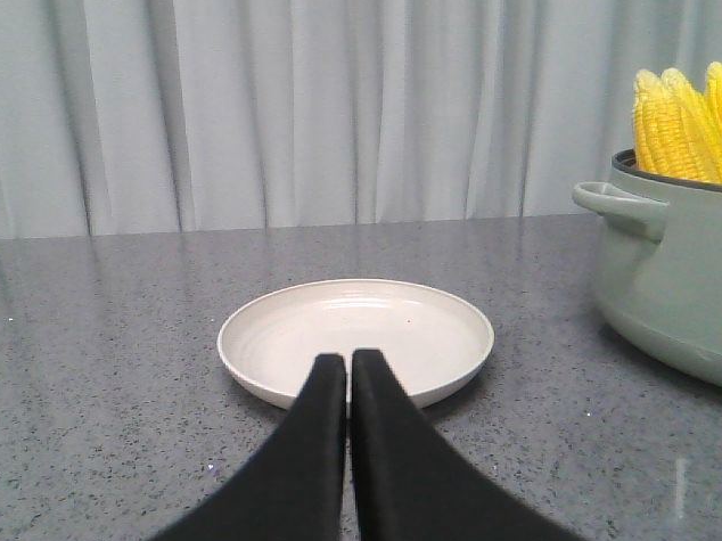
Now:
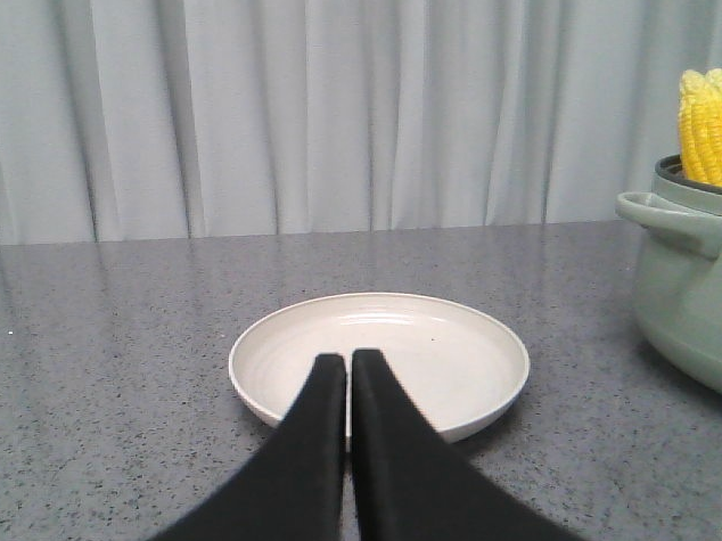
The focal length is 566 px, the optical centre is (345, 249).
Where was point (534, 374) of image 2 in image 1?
[500, 350]
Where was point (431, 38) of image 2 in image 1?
[411, 39]
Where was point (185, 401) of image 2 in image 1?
[177, 377]
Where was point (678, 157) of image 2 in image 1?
[632, 151]
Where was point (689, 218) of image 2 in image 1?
[634, 204]
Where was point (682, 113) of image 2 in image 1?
[635, 109]
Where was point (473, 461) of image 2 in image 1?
[439, 425]
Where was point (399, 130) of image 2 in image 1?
[382, 127]
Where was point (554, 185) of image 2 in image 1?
[530, 180]
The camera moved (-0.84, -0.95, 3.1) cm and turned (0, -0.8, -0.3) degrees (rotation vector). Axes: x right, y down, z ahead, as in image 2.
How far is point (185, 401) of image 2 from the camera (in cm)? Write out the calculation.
In image 1: (177, 377)
Lens distortion: small
Corrected for the turn = (177, 377) rotated by (0, 0.8, 0.3) degrees = (185, 376)
Parallax in y = 376 - 401 = -25 px
Pixels from centre = 376 - 249 = 127 px
Depth = (focal length * move down - pixels from centre * move ahead) / parallax = (566 * (-0.95) - 127 * 3.1) / (-25) = (-537.7 - 393.7) / (-25) = -931.4 / (-25) = 37.3 cm
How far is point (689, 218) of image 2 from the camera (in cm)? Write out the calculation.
In image 1: (634, 204)
Lens distortion: small
Corrected for the turn = (634, 204) rotated by (0, 0.8, 0.3) degrees = (644, 205)
Parallax in x = 644 - 689 = -45 px
Pixels from centre = 644 - 345 = 299 px
Depth = (focal length * move right - pixels from centre * move ahead) / parallax = (566 * (-0.84) - 299 * 3.1) / (-45) = (-475.44 - 926.9) / (-45) = -1402.34 / (-45) = 31.2 cm
